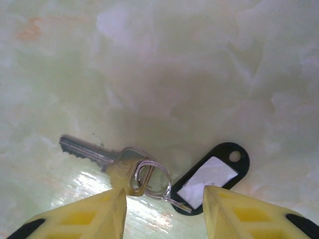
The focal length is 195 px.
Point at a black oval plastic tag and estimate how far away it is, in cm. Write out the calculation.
Position in the image: (211, 178)
Edge pixels: (174, 209), (244, 149)
Apparent span = sqrt((244 - 174)**2 + (209 - 149)**2) = 92 px
Physical span ~ 4.9 cm
Distance = focal length * physical span / apparent span = 195 * 4.9 / 92 = 10.4 cm
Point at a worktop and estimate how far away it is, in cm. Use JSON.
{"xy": [150, 60], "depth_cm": 9.4}
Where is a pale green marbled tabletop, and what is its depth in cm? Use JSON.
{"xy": [199, 75], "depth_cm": 9.4}
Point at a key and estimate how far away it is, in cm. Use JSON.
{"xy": [100, 155], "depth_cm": 10.4}
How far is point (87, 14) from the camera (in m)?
0.09
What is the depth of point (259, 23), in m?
0.09
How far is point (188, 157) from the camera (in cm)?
10.2
